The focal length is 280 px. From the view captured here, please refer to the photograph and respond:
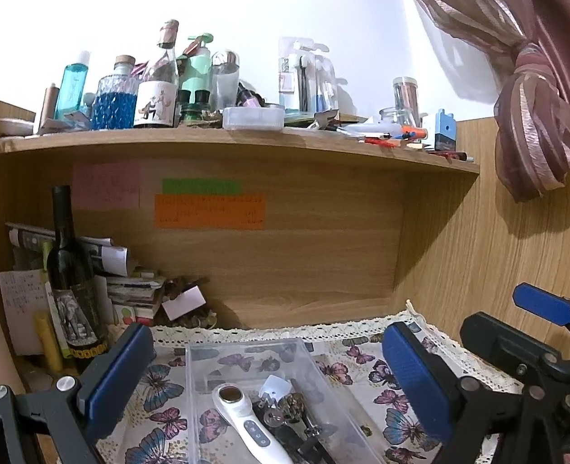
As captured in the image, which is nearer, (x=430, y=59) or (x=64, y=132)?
(x=64, y=132)

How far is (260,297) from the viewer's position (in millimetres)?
547

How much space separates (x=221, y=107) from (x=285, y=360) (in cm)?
38.1

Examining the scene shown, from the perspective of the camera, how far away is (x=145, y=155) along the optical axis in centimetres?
39.9

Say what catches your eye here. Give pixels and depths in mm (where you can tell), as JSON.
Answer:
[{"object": "dark wine bottle", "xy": [72, 279], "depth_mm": 278}, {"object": "pale tag", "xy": [276, 389], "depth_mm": 313}, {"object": "knotted mauve curtain", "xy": [539, 125]}, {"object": "butterfly-print cloth", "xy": [151, 456], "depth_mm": 203}, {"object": "clear plastic bin", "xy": [200, 460]}, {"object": "wooden shelf", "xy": [223, 145], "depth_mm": 302}]

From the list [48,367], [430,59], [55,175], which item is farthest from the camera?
[430,59]

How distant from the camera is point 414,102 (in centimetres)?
48.3

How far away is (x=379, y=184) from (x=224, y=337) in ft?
1.42

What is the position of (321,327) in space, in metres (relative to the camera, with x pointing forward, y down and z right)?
(0.501, 0.178, 0.071)

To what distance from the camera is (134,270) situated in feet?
1.44

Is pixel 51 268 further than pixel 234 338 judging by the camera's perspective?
No

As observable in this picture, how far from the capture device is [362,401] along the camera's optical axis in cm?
33.5

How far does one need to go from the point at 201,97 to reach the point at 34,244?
33.7 cm

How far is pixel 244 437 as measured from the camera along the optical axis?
9.59 inches

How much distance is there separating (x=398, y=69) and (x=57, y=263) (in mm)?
775

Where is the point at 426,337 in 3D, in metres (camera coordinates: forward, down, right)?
(0.471, 0.202, 0.284)

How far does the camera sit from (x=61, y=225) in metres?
0.27

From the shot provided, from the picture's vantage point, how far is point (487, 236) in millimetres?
365
